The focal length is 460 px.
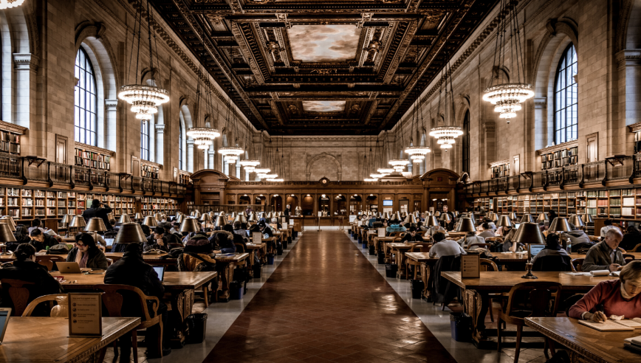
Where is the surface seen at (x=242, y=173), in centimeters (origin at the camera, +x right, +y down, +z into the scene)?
(-739, -81, 4381)

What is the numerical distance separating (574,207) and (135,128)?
1676 cm

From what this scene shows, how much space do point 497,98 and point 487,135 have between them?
986cm

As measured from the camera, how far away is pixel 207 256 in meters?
6.72

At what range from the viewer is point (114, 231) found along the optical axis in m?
10.4

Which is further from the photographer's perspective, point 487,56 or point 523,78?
point 487,56

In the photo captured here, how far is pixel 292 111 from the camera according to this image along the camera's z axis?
114 feet

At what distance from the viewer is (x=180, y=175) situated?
26.5 metres

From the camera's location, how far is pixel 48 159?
13.3m

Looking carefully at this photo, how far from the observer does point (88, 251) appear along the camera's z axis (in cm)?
582

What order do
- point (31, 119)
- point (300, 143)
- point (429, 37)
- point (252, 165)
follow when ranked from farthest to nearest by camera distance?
point (300, 143)
point (252, 165)
point (429, 37)
point (31, 119)

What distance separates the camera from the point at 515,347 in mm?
4859

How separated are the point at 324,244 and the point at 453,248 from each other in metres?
11.6

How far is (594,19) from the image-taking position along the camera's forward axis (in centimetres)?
1359

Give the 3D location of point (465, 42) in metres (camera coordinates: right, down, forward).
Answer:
(6.56, -6.29, 20.89)

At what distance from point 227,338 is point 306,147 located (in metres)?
39.9

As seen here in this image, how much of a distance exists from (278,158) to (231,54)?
83.2ft

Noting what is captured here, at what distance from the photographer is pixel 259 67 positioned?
21375 mm

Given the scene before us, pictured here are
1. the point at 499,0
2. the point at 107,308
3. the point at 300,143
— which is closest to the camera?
the point at 107,308

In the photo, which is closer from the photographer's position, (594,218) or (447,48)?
(594,218)

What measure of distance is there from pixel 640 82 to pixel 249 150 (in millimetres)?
33973

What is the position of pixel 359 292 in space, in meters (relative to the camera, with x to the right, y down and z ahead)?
(0.68, 1.95, 8.12)

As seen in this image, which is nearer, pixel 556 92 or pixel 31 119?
pixel 31 119
